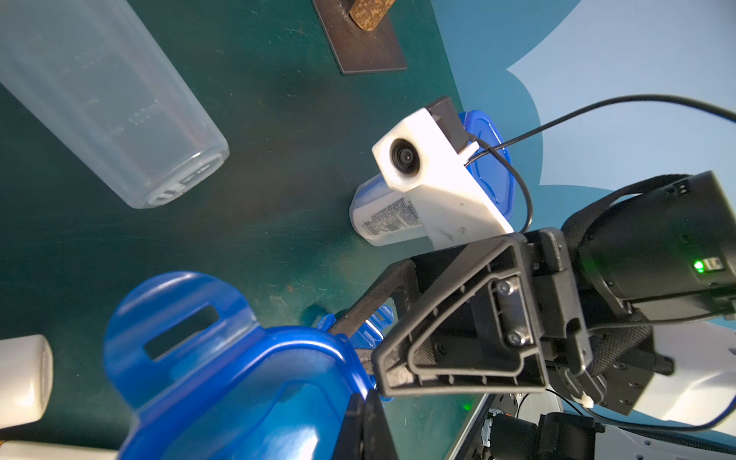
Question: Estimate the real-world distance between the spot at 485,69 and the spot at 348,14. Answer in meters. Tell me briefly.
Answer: Somewhere around 0.299 m.

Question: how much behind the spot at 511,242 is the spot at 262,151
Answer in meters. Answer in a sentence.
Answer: I'd say 0.095 m.

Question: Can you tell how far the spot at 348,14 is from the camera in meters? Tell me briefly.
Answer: 0.297 m from the camera.

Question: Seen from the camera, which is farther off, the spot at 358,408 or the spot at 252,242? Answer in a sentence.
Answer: The spot at 252,242 is farther.

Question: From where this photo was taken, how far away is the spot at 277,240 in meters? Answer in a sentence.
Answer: I'd say 0.220 m.

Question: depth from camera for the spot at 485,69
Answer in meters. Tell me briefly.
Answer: Approximately 0.467 m.

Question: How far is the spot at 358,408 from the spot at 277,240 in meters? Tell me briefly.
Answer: ~0.167 m

